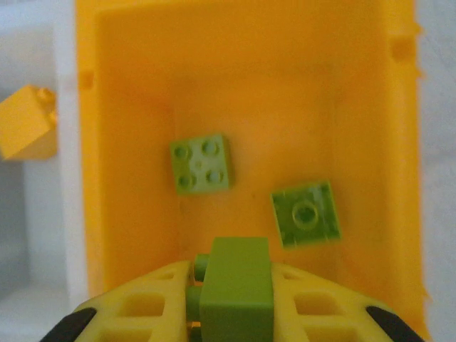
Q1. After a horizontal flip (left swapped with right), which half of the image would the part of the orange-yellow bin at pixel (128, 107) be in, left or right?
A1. right

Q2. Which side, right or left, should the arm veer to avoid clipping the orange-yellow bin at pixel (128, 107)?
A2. right

